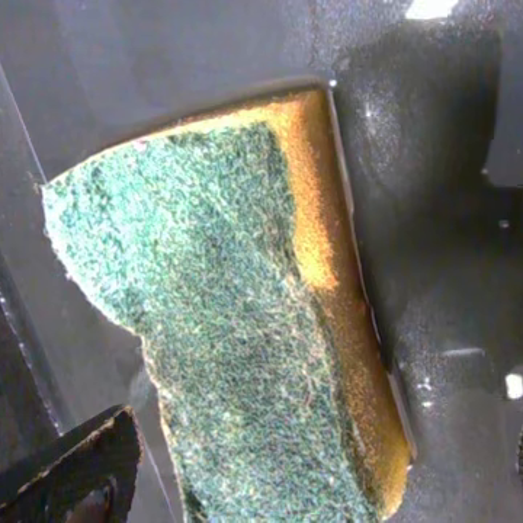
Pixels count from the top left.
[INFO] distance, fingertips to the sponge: 5 cm
